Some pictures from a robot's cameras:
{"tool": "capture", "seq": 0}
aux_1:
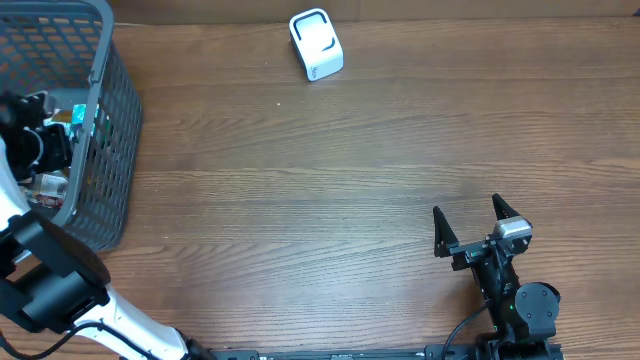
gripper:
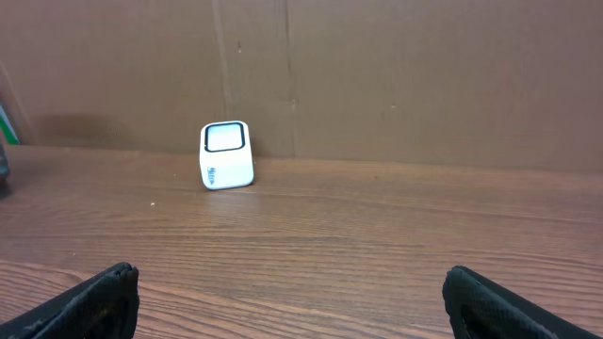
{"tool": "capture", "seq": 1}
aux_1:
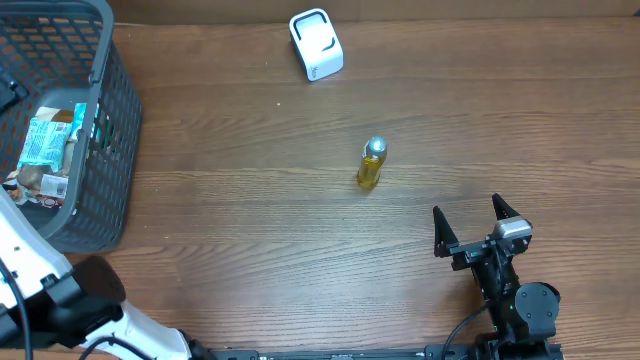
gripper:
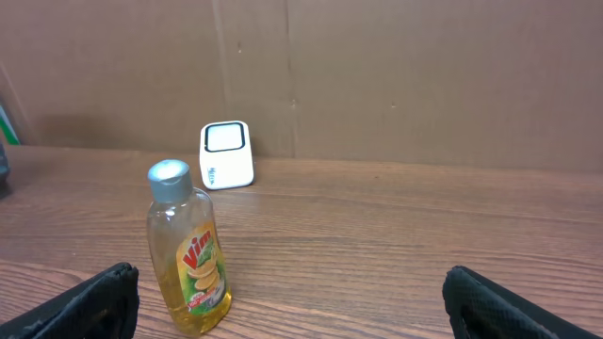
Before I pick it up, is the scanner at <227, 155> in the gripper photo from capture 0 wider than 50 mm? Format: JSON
{"value": true}
